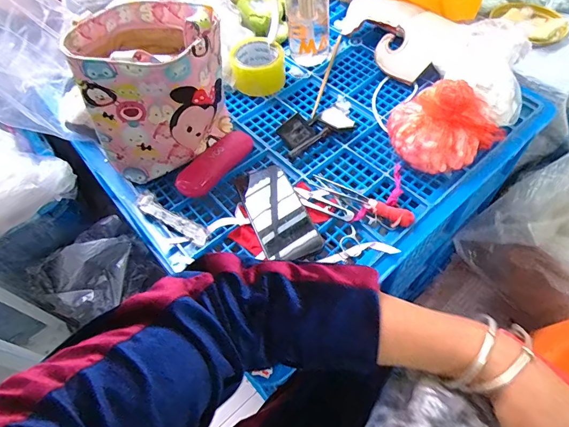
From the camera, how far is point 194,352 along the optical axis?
27.3 cm

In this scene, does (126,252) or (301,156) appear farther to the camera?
(126,252)

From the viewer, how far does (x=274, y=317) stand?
312 mm

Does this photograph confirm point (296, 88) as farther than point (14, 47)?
Yes

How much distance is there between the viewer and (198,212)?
0.567 m

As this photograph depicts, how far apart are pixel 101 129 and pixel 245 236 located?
0.244 m

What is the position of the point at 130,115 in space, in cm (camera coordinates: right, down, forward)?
(-21.3, -13.6, 52.0)

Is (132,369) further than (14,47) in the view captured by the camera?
No

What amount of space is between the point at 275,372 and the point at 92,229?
2.054 ft

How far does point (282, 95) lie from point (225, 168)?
0.680 feet

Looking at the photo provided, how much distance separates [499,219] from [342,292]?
0.548 metres

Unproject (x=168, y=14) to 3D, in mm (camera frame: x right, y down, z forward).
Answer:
(-169, -290, 541)

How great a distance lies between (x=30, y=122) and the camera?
575 mm

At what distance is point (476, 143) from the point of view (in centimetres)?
55.1

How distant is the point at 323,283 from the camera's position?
319 millimetres

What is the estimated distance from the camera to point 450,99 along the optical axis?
50.2cm

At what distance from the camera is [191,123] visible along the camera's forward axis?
539mm

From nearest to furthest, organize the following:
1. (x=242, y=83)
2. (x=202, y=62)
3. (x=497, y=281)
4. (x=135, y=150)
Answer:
1. (x=202, y=62)
2. (x=135, y=150)
3. (x=242, y=83)
4. (x=497, y=281)

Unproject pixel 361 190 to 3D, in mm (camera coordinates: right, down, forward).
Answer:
(116, -35, 567)

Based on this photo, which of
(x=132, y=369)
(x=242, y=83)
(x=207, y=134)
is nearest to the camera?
(x=132, y=369)

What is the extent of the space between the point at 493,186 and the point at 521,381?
54.0cm

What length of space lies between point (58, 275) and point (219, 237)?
489mm

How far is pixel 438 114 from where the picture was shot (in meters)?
0.520
